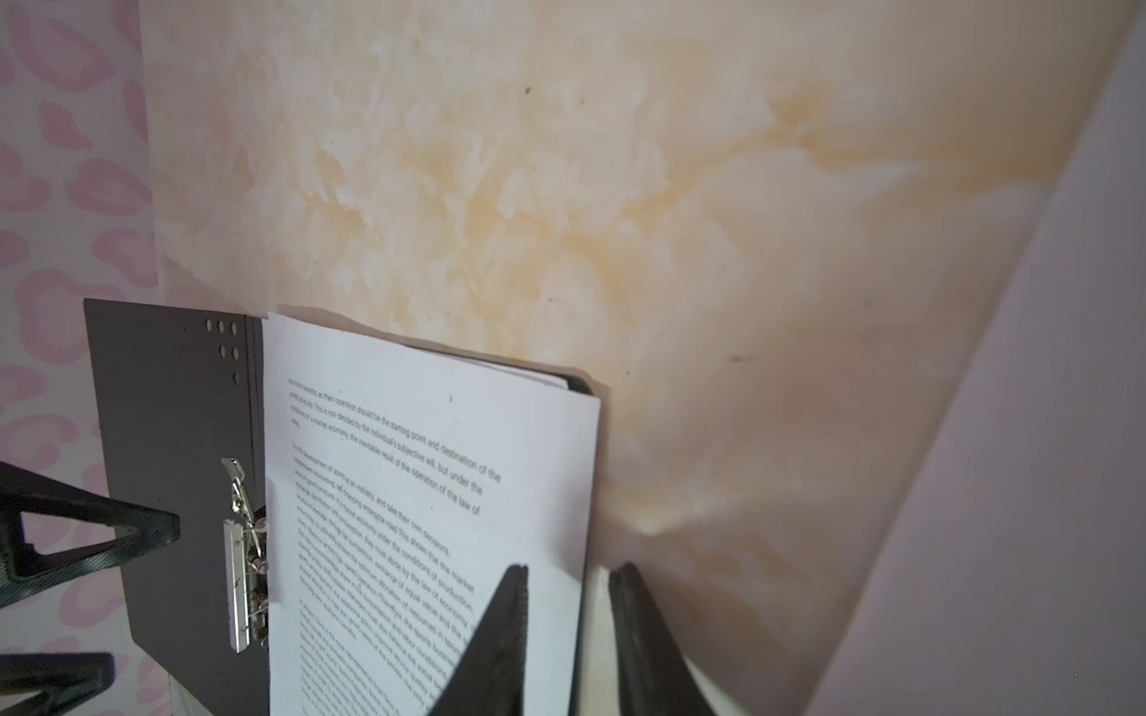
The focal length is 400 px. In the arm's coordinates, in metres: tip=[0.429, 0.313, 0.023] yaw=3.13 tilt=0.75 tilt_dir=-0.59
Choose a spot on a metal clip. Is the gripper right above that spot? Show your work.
Metal clip: pixel (245, 535)
Spot straight below the gripper: (588, 568)
Offset right in the picture ≈ -0.215 m
Offset up in the picture ≈ -0.052 m, after correcting for the viewing angle (in raw pixels, the point is above the landing spot)
Picture right, in the arm's axes = (cos(yaw), sin(yaw)) = (cos(3.13), sin(3.13)) = (-1.000, 0.012)
Picture up, in the arm's axes = (-sin(yaw), cos(yaw)) = (-0.012, -1.000)
Move = offset right × picture right + offset up × picture up = -0.215 × (-1.000, 0.012) + (-0.052) × (-0.012, -1.000) = (0.216, 0.049) m
Target = tip + move = (0.429, 0.313) + (0.216, 0.049) = (0.645, 0.362) m
Length of the move = √(0.216² + 0.049²) = 0.221 m
Lined up (within 0.02 m)? 0.221 ≥ 0.02, so no
